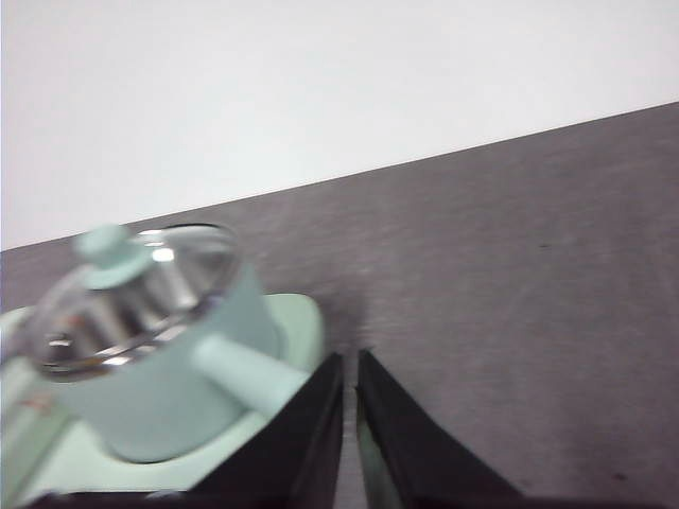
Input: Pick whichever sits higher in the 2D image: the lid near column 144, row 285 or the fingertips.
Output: the lid near column 144, row 285
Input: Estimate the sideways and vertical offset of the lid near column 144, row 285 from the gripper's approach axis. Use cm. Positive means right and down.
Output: -13.3, 6.1
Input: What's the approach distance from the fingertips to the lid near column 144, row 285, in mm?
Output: 180
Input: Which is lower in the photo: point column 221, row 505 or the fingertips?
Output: point column 221, row 505
